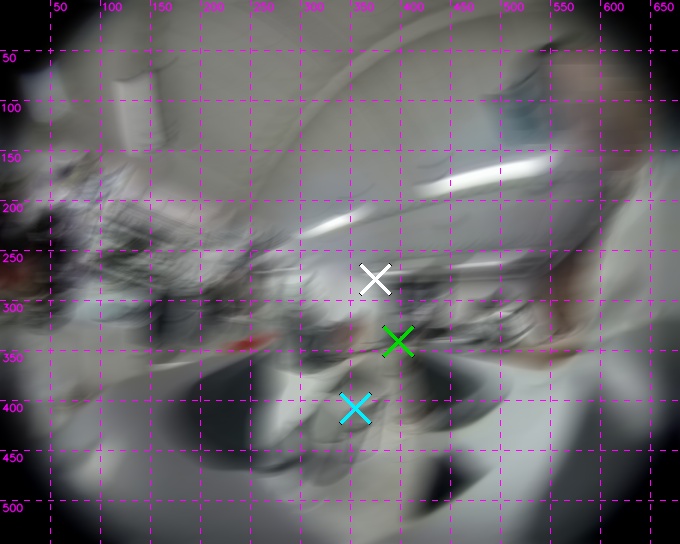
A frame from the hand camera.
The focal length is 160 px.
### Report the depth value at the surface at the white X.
527 cm

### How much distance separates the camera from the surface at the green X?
554 cm

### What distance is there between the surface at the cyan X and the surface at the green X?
444 cm

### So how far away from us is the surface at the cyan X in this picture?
166 cm

